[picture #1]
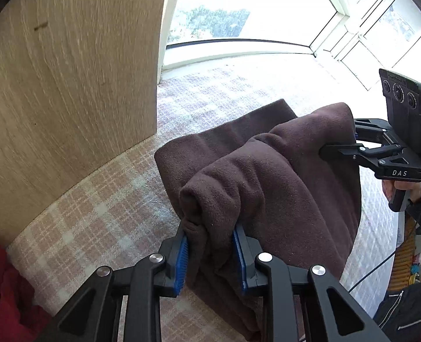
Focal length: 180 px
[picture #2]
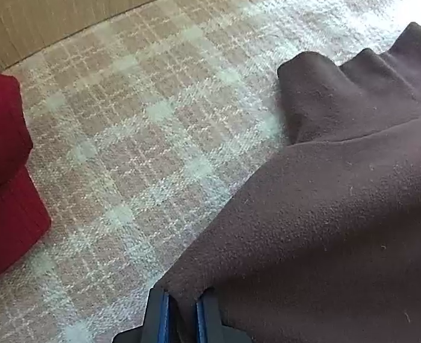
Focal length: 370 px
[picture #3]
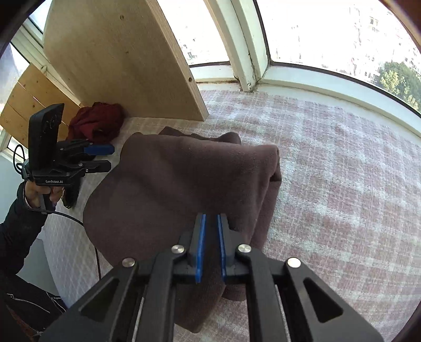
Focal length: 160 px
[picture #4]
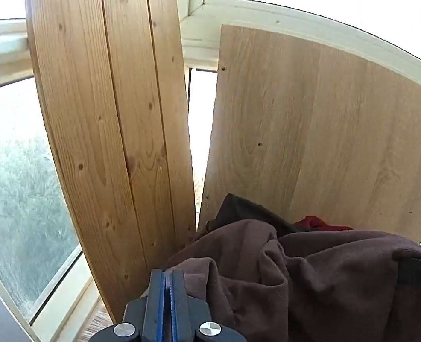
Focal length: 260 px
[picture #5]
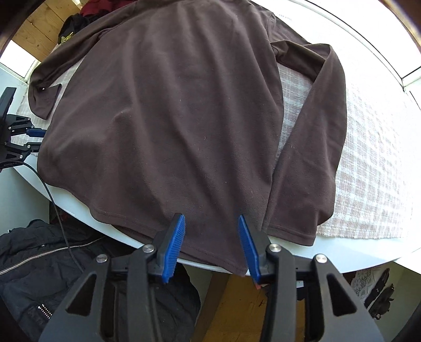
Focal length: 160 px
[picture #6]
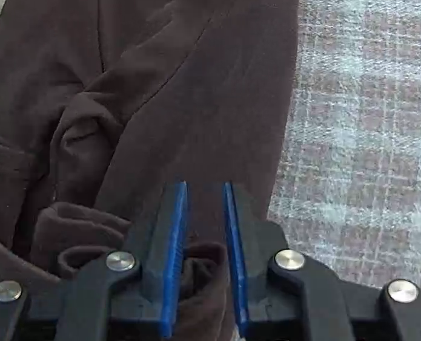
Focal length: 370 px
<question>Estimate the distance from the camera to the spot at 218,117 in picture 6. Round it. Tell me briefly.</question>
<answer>17 cm, roughly.</answer>
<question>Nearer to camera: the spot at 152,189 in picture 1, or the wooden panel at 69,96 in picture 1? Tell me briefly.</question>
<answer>Should be the wooden panel at 69,96 in picture 1.</answer>
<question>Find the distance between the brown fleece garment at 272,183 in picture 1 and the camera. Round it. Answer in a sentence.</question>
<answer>It's roughly 13 cm from the lens.</answer>
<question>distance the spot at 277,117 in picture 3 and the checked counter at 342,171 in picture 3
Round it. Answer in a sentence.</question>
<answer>They're about 12 cm apart.</answer>
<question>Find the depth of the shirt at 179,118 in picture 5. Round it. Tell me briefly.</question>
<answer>17 cm, roughly.</answer>
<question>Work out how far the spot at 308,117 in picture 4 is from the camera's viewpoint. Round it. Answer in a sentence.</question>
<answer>The depth is 41 cm.</answer>
